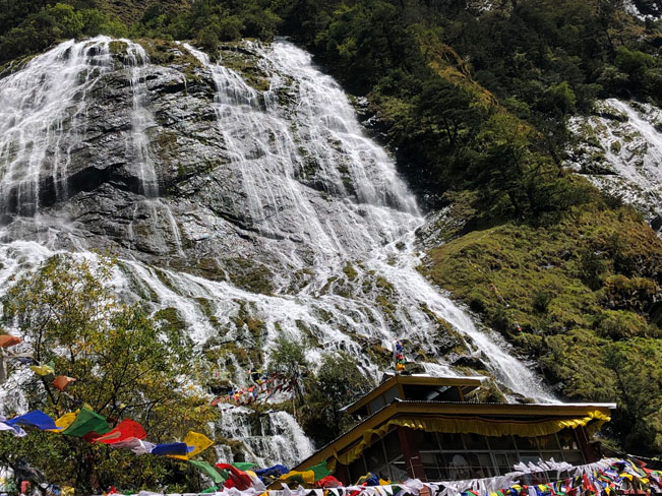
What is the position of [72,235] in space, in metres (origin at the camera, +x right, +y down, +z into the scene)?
(-12.31, -0.61, 34.82)

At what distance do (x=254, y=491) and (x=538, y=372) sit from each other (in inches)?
875

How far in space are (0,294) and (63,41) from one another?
1226 inches

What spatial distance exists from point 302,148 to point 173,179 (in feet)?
26.8

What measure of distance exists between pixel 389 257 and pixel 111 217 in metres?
14.0

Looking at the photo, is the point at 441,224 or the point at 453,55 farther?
the point at 453,55

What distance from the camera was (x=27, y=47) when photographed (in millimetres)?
51659

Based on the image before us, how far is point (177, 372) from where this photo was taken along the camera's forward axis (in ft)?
51.0

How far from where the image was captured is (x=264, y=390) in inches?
937

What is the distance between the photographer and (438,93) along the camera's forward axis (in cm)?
4414

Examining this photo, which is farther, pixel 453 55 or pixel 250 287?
pixel 453 55

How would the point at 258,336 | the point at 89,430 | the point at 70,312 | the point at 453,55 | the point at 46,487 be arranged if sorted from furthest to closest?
1. the point at 453,55
2. the point at 258,336
3. the point at 70,312
4. the point at 46,487
5. the point at 89,430

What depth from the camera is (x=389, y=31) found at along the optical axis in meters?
51.3

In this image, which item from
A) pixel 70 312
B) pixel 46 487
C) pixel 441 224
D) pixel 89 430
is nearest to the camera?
pixel 89 430

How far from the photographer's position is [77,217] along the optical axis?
35912 mm

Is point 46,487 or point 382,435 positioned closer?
point 46,487

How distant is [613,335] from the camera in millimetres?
32222

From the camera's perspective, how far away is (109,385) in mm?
14235

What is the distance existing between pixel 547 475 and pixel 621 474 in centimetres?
151

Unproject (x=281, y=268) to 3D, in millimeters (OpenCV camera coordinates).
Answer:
(-2400, 967, 35407)

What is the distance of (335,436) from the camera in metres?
22.8

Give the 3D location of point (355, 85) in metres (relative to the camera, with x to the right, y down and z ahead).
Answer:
(1.61, -11.11, 51.04)

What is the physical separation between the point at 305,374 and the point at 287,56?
110 ft
